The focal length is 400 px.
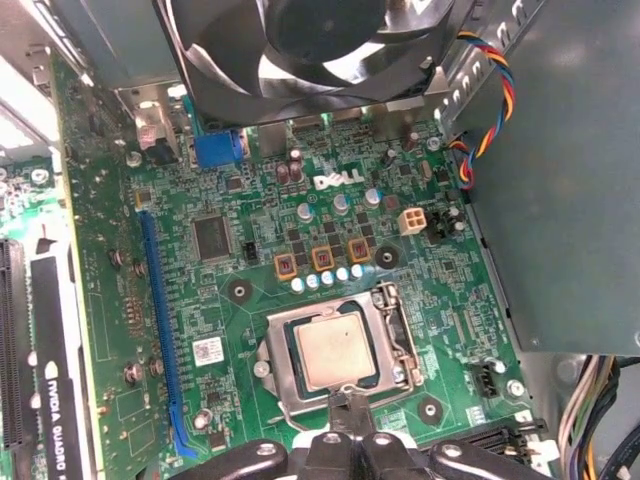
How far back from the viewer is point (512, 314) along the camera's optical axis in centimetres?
20.7

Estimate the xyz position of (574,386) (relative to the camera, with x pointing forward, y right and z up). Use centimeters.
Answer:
(19.8, 12.9, -7.2)

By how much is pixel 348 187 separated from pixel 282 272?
0.058 meters

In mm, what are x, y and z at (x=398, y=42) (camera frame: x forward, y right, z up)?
(148, 30, 77)

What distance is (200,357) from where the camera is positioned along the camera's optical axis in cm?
18.3

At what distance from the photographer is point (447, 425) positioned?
0.185 metres

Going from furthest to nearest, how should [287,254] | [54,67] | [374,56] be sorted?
[287,254] → [374,56] → [54,67]

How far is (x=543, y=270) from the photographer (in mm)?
176

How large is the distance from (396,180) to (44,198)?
179 millimetres

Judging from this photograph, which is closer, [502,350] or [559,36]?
[559,36]

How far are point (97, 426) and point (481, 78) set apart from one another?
0.675 feet

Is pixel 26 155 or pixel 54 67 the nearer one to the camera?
pixel 54 67

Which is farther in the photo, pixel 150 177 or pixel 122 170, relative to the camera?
pixel 150 177

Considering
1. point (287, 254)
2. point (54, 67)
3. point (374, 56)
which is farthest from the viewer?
point (287, 254)

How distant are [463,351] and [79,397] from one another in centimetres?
16.2

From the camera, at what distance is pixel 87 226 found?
128 mm

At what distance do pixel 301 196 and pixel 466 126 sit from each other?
9.6cm

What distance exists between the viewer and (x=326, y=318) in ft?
0.608

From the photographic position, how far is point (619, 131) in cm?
12.5

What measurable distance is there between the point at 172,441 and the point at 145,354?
40 mm

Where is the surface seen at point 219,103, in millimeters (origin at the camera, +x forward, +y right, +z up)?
(142, -36, 51)

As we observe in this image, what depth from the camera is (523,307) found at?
197 millimetres

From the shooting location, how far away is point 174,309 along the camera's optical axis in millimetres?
187
